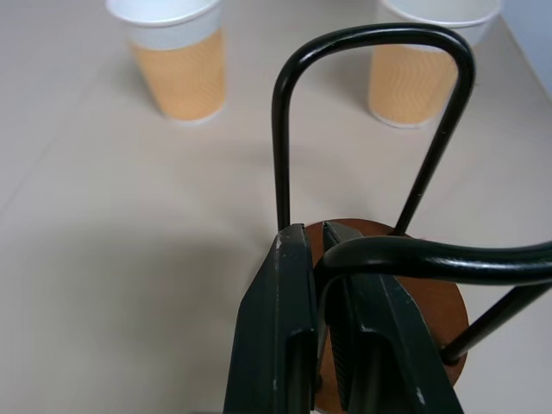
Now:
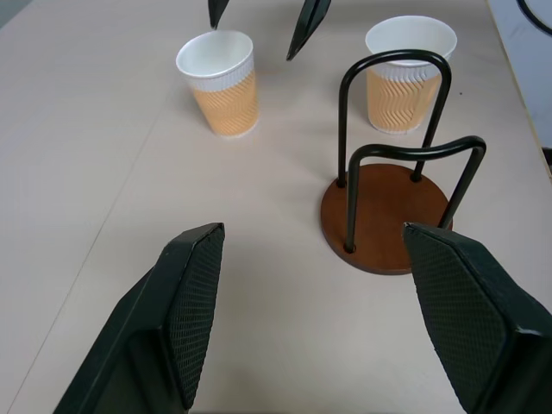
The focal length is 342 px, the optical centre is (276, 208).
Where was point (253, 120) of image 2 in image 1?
[215, 100]
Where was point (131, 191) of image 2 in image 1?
[34, 189]
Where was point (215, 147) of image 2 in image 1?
[162, 133]
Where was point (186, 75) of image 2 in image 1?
[120, 19]
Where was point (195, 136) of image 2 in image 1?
[135, 119]
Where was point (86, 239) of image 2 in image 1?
out of view
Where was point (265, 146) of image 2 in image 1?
[231, 135]
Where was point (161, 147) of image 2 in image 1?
[86, 131]
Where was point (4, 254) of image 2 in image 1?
out of view
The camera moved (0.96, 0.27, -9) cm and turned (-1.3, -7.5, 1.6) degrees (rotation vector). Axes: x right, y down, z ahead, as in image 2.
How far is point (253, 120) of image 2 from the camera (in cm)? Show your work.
In image 1: (215, 100)
Lens distortion: small
With the camera's turn undone = (215, 100) rotated by (1.3, 7.5, -1.6) degrees = (257, 94)
Parallax in y = 94 - 120 = -26 px
Pixels from centre = 94 - 208 = -114 px
Depth = (focal length × move down - pixels from centre × move ahead) / parallax = (342 × 0.27 - (-114) × (-9)) / (-26) = (92.34 - 1026) / (-26) = -933.66 / (-26) = 35.9 cm
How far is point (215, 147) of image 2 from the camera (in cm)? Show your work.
In image 1: (162, 133)
Lens distortion: small
With the camera's turn undone = (162, 133) rotated by (1.3, 7.5, -1.6) degrees = (207, 130)
Parallax in y = 130 - 147 = -17 px
Pixels from centre = 130 - 208 = -78 px
Depth = (focal length × move down - pixels from centre × move ahead) / parallax = (342 × 0.27 - (-78) × (-9)) / (-17) = (92.34 - 702) / (-17) = -609.66 / (-17) = 35.9 cm
